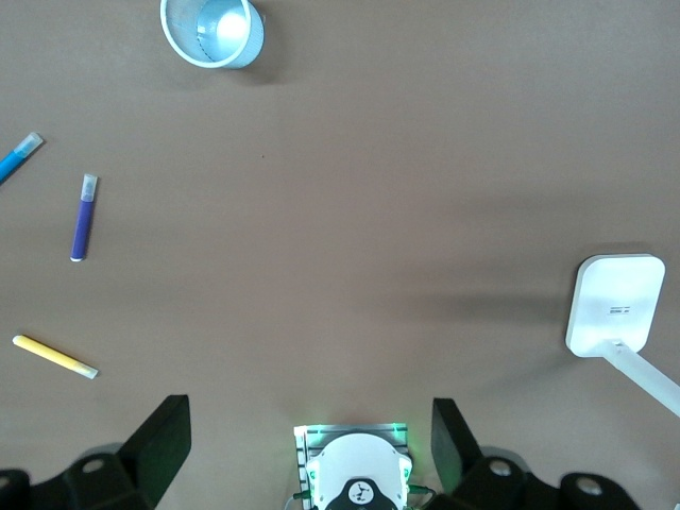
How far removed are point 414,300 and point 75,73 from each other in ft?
1.805

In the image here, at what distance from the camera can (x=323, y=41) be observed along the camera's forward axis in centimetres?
50.3

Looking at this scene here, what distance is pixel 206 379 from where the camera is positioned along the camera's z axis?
683 millimetres

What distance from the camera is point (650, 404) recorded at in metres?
0.700

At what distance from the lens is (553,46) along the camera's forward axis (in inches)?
19.81

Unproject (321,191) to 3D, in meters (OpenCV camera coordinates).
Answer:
(-0.029, -0.090, 0.569)

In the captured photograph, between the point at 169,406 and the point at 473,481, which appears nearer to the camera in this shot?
the point at 473,481

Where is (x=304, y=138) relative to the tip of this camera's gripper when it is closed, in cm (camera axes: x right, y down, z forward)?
(-4.0, -21.6, 38.0)

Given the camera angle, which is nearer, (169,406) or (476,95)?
(169,406)

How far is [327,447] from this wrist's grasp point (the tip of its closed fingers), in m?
0.604

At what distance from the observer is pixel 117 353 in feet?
2.177

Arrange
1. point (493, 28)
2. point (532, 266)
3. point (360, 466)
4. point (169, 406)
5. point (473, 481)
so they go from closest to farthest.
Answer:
point (473, 481)
point (169, 406)
point (493, 28)
point (532, 266)
point (360, 466)

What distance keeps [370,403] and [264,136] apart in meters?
0.463

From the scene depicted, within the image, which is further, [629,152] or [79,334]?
[79,334]

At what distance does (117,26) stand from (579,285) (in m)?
0.715

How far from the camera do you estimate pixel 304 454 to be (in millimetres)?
740

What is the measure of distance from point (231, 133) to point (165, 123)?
87 mm

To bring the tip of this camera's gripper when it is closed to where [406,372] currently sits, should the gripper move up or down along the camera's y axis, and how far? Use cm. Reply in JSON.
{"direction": "down", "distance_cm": 13.1}

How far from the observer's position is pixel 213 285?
0.621 m

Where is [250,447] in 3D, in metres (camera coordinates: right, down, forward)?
(-0.166, 0.344, 0.736)

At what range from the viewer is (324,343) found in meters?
0.657

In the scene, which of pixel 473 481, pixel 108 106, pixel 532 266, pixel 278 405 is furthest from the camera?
pixel 278 405

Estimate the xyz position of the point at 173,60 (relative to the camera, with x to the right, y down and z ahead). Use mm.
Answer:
(-211, -246, 510)

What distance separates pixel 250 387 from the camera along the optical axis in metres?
0.688

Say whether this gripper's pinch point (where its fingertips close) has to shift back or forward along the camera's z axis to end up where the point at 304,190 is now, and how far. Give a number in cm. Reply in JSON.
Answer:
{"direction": "forward", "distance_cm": 40.5}

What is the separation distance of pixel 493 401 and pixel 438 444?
2.064 feet

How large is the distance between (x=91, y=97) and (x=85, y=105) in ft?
0.048
